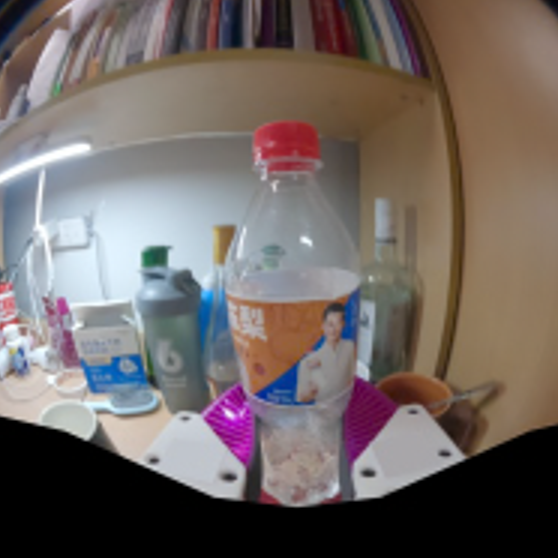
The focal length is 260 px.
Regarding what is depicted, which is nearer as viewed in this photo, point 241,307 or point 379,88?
point 241,307

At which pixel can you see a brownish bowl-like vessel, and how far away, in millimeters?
[418,397], 296 millimeters

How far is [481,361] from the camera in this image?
23.0 centimetres

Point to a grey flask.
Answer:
(169, 334)

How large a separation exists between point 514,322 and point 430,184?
0.205 meters

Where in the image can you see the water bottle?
(292, 310)

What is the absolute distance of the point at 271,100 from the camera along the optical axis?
1.001ft

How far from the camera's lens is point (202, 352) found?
13.76 inches

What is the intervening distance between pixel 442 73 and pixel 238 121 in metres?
0.335

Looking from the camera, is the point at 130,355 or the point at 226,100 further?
the point at 130,355

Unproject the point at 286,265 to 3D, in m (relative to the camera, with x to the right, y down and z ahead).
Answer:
(0.002, -0.004, 0.080)

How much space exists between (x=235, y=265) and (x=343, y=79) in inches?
11.49

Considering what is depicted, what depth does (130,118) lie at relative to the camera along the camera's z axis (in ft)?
0.971

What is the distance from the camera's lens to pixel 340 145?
0.563 m

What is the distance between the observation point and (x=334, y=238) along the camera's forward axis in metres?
0.085

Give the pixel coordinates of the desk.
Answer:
(22, 400)

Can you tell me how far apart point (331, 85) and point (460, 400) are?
421 millimetres

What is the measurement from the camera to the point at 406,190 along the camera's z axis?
340mm

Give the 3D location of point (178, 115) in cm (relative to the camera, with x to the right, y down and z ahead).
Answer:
(-16.2, -24.9, 32.6)

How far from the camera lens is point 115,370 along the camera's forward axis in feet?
1.220

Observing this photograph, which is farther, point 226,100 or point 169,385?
point 169,385
